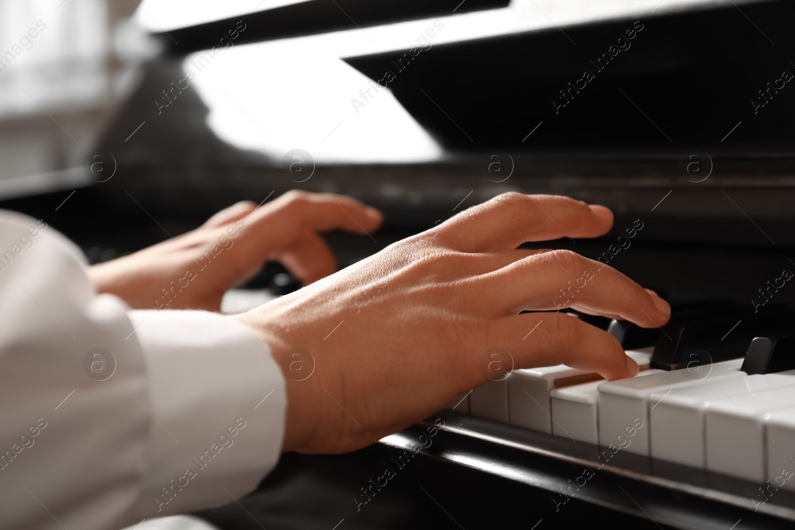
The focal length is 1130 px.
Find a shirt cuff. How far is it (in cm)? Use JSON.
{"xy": [206, 410], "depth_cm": 45.4}
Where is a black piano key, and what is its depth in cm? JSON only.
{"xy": [713, 337], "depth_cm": 50.0}
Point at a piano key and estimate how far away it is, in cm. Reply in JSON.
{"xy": [648, 396], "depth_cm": 43.2}
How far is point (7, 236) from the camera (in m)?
0.46
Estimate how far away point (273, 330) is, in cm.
48.3
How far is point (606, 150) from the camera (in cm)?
59.1
